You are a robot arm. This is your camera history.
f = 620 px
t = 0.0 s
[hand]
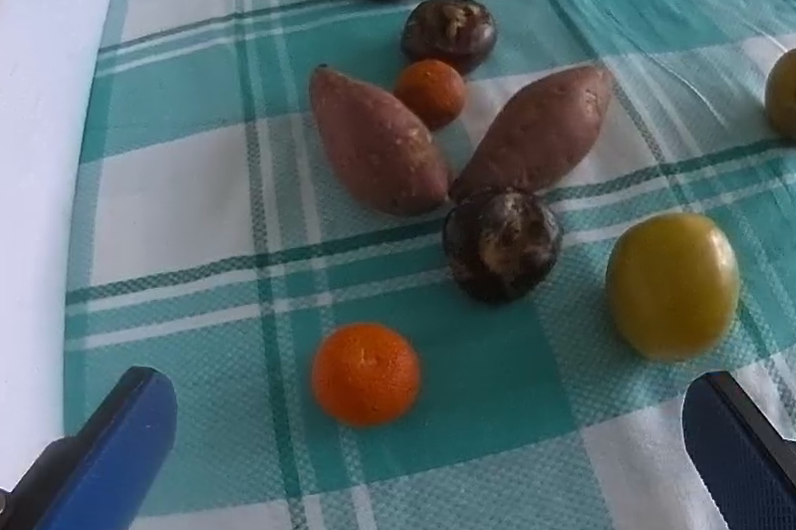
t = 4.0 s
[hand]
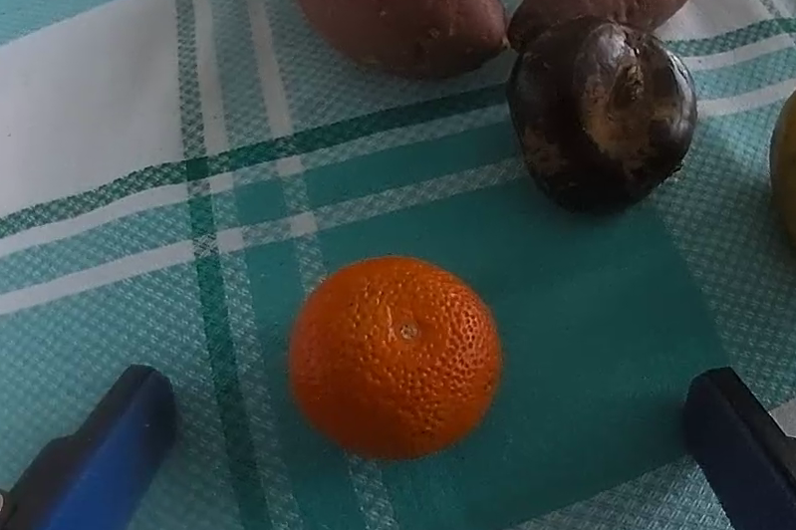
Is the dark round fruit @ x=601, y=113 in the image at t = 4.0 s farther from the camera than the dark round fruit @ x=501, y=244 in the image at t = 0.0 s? Nope.
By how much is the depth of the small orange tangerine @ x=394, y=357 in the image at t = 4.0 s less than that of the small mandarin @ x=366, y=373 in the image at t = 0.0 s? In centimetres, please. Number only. 9.4
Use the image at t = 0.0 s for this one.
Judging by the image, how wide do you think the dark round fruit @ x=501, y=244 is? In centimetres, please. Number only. 4.2
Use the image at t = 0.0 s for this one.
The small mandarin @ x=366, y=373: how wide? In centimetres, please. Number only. 3.5
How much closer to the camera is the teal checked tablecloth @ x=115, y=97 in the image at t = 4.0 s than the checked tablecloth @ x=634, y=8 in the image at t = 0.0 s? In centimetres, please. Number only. 18.9
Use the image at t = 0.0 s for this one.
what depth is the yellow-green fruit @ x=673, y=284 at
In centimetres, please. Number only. 18.3
